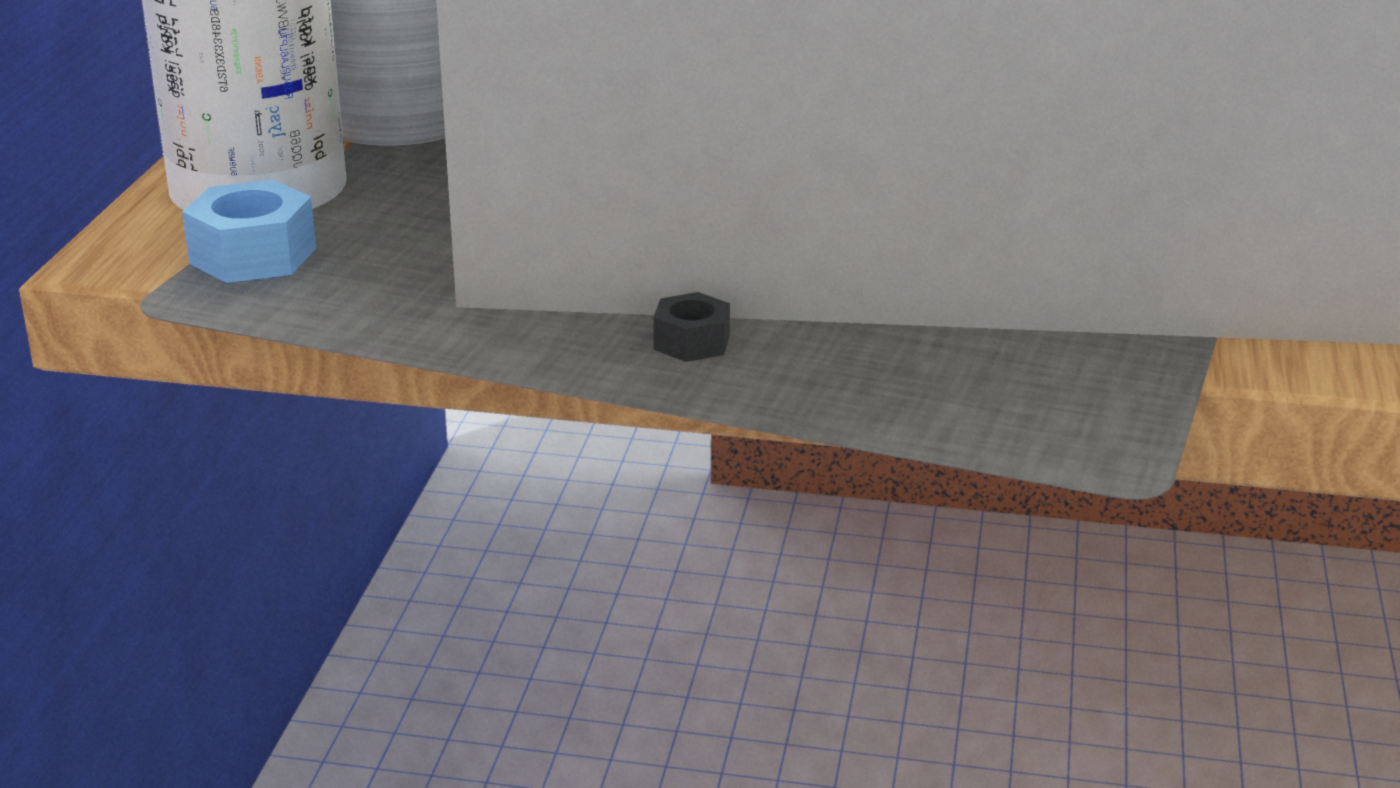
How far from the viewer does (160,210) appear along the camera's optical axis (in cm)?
61.9

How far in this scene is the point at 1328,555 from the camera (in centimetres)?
188.8

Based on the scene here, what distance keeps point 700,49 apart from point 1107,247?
0.399 ft

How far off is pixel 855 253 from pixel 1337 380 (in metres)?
0.132

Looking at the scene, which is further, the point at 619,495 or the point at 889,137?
the point at 619,495

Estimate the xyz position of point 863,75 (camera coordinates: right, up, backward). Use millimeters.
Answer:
(42, 83, -518)

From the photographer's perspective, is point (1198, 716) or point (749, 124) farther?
point (1198, 716)

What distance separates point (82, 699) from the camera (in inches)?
50.55

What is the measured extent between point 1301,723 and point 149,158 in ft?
3.385

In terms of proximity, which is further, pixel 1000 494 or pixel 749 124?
pixel 1000 494

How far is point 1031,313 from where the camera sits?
0.547 meters

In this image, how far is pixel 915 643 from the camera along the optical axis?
5.792 ft

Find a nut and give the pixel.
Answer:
[249,231]

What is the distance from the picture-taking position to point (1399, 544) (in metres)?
1.888

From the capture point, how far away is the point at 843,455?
1.953 meters

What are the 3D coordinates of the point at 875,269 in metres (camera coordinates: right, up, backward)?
(0.048, 0.034, -0.544)

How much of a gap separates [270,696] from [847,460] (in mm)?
624

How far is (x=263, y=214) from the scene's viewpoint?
593 mm
